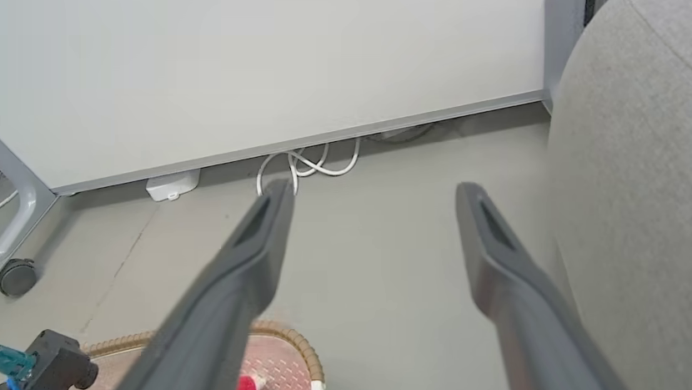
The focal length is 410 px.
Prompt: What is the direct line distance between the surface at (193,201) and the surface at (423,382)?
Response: 530 mm

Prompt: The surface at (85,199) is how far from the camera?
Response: 888 mm

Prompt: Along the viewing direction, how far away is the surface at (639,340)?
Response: 202 mm

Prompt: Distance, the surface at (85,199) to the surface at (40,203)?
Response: 103 mm

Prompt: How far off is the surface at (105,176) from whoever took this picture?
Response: 771 mm

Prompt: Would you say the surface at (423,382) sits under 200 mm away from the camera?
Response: no

